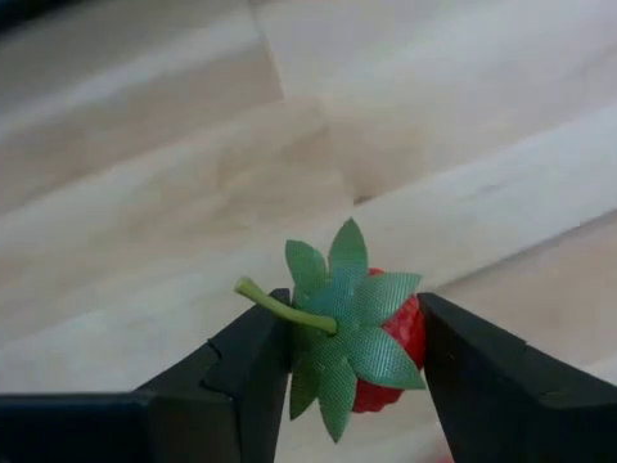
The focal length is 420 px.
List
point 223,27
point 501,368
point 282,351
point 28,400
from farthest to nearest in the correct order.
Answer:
point 223,27 > point 282,351 > point 501,368 > point 28,400

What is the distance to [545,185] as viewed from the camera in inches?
5.98

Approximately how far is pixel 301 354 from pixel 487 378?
0.142ft

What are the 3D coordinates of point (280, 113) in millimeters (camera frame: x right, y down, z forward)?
(-10, -42, 151)

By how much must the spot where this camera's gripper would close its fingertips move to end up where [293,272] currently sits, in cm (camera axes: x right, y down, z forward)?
(-1.6, -0.9, 0.1)

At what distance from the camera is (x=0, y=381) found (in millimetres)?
162

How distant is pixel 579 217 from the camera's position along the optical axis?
15.3 centimetres

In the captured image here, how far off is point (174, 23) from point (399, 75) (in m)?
0.082

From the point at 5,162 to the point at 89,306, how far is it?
0.200 feet

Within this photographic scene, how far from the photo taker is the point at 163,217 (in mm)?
155

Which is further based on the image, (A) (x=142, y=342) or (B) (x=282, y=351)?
(A) (x=142, y=342)

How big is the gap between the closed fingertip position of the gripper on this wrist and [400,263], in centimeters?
5.2

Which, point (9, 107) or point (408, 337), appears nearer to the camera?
point (408, 337)

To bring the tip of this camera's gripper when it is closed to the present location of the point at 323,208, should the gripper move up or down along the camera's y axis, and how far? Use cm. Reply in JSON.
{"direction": "up", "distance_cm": 2.8}

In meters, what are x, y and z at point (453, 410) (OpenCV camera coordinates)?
(0.029, 0.036, 0.083)

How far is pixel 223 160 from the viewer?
0.153 m

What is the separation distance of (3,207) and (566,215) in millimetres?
210

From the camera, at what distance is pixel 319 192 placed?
0.154 m

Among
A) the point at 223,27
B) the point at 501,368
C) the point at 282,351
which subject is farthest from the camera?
the point at 223,27

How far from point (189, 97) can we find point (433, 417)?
0.153m

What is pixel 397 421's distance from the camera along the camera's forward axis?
0.161 metres

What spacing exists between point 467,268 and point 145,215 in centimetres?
12.2

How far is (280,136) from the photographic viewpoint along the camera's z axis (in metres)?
0.152

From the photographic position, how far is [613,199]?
0.152m

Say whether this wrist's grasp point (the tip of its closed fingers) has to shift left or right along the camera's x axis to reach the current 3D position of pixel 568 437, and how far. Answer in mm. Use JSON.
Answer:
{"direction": "right", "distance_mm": 20}

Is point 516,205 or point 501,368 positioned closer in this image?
point 501,368

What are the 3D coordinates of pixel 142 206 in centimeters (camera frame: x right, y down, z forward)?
(-6.2, -0.9, 15.5)
